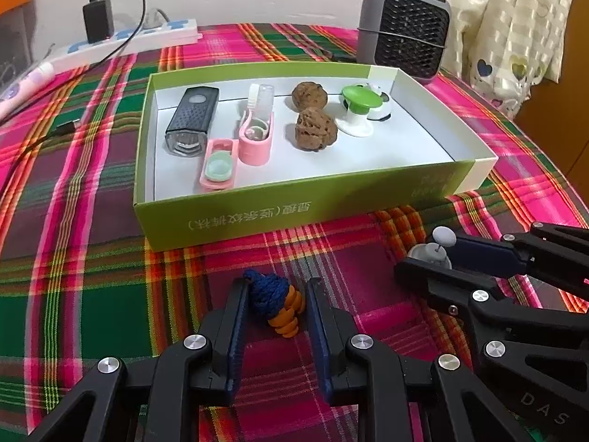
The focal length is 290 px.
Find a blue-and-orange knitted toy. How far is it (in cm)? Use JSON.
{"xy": [273, 297], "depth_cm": 11.0}
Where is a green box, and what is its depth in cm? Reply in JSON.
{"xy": [182, 221], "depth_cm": 12.3}
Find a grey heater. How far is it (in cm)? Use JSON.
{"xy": [402, 32], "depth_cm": 25.6}
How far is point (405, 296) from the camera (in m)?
0.133
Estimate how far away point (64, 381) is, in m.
0.087
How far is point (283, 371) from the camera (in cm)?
10.7
